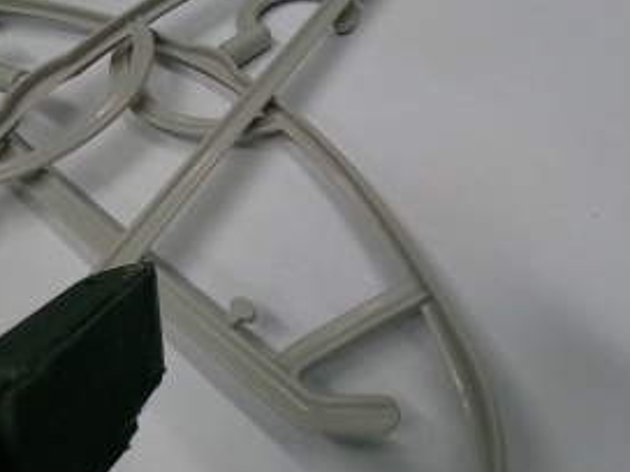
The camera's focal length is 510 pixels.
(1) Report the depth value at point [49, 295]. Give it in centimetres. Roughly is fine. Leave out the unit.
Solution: 19
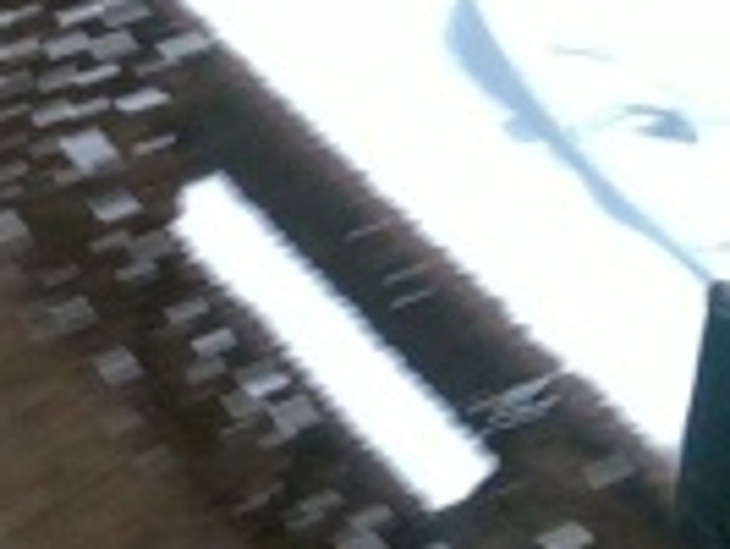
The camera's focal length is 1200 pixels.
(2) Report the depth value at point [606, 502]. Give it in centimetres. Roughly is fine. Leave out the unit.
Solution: 20
